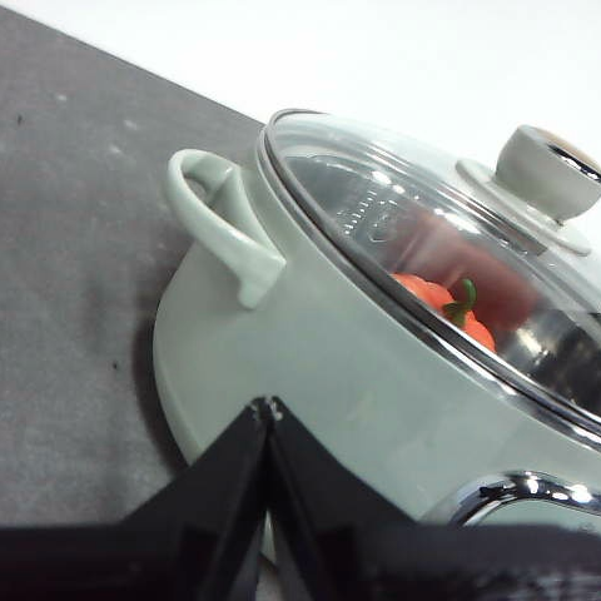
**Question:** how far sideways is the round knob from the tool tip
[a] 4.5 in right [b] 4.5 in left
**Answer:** [a]

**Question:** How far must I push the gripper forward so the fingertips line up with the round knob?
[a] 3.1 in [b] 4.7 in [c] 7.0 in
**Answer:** [b]

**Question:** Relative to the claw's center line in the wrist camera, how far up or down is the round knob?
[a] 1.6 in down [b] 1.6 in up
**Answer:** [b]

